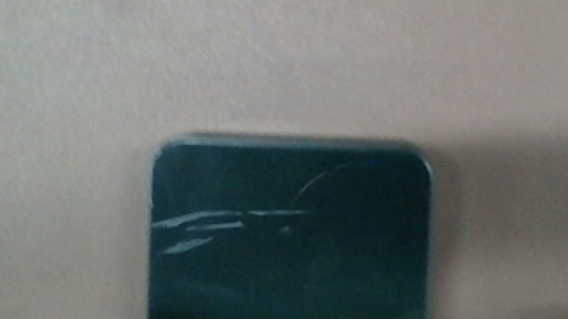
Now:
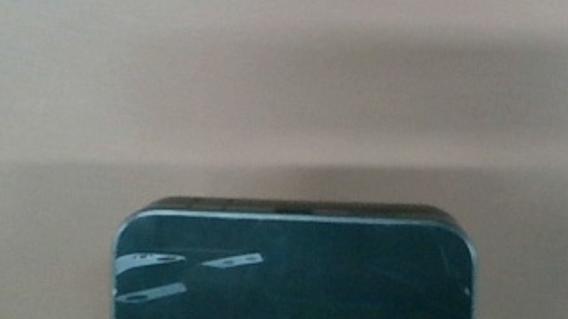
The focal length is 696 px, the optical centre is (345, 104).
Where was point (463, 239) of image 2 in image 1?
moved
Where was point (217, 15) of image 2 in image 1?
out of view
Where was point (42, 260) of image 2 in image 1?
[499, 147]
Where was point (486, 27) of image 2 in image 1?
out of view
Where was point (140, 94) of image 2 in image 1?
out of view
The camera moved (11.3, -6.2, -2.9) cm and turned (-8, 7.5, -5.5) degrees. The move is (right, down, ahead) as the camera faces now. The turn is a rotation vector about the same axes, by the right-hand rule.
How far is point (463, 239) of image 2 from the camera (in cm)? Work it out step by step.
In image 1: it moved, so can't triangulate
Estimated depth ≈ 13.7 cm
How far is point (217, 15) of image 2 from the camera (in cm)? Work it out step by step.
In image 1: out of view, so can't triangulate
Estimated depth ≈ 21.1 cm
